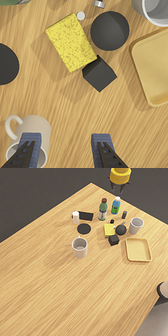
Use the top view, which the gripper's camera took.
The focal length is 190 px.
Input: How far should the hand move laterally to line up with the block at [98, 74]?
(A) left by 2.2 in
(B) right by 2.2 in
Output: B
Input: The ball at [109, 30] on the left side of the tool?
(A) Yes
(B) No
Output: B
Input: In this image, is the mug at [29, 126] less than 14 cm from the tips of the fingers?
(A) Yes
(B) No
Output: B
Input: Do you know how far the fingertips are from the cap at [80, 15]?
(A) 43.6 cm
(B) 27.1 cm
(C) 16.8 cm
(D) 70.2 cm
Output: B
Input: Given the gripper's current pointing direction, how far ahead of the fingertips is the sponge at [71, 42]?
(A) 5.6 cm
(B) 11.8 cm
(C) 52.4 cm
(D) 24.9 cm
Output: D
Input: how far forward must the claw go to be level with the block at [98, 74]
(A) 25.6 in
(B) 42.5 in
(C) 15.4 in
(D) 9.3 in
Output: D
